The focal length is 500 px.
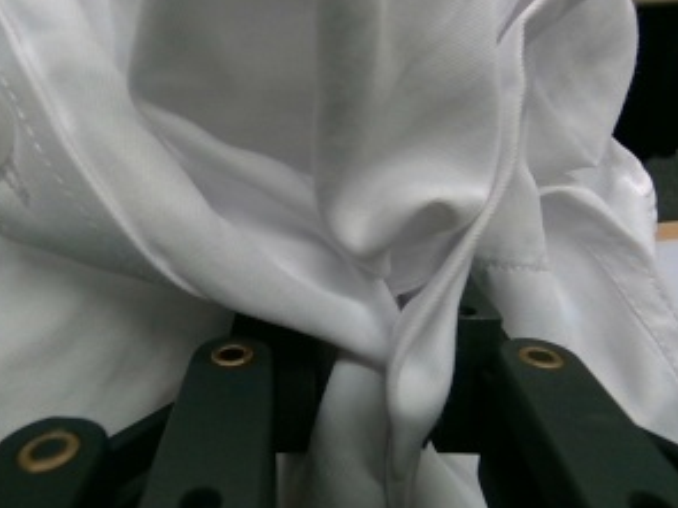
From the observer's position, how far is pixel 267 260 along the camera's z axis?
7.5cm

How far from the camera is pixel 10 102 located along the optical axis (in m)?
0.07

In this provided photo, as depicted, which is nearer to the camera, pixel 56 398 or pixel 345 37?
pixel 345 37

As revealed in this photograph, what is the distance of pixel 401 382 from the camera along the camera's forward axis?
72 millimetres

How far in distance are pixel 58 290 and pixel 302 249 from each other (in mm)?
46

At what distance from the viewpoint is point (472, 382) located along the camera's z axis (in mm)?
79

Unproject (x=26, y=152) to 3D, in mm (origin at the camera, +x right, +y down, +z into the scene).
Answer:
(-47, -15, 72)

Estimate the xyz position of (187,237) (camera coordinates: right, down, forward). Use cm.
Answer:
(-2.2, -0.2, 7.2)

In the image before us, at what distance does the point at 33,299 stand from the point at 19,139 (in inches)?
1.22

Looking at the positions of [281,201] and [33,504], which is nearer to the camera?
[33,504]

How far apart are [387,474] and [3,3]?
0.09 metres

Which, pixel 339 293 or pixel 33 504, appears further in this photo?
pixel 339 293

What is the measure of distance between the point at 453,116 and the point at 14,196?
0.07 m

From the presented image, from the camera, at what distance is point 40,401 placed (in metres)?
0.09

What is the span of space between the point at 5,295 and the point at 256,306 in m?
0.05

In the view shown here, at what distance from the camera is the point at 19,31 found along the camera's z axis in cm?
7.0

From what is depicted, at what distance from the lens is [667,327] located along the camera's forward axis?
14.8 centimetres

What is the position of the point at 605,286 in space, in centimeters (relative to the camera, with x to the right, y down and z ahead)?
(7.5, 0.9, 14.6)

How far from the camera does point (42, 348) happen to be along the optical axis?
0.09 m

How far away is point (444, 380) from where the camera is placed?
7.4 cm
